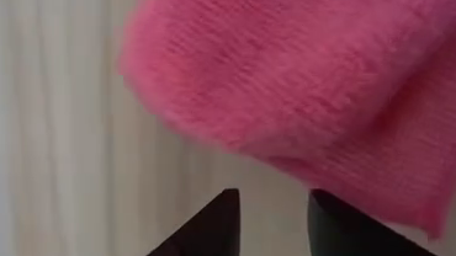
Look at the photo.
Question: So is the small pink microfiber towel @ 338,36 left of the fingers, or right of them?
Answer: right

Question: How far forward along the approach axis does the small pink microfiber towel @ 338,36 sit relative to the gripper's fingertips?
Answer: 14 mm

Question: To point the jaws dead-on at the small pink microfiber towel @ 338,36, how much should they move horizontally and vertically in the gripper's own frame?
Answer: right: 15 mm, up: 46 mm

